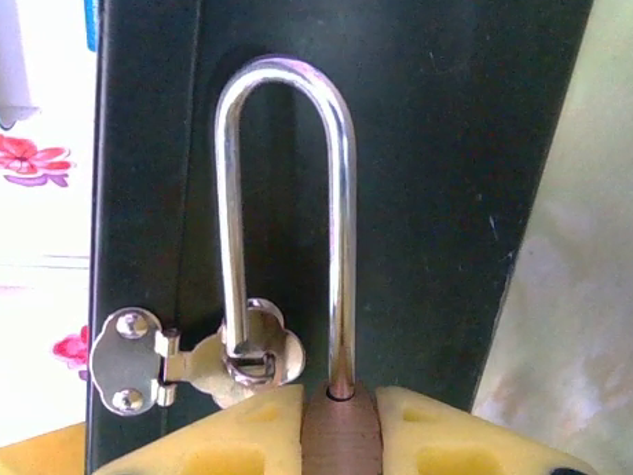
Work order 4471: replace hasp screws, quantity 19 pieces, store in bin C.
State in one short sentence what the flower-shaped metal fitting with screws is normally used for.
It is a hasp, normally used to hold a door or lid shut with a lock.
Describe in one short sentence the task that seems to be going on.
The gripper seems to be handling a padlock, either putting it on a hasp or taking it off.
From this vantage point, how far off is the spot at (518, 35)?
9.6 centimetres
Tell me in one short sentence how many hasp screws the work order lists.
The work order lists 19 pieces.
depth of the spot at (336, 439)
8.1 centimetres
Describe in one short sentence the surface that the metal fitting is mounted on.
It is mounted on a smooth, dark panel that looks nearly black.
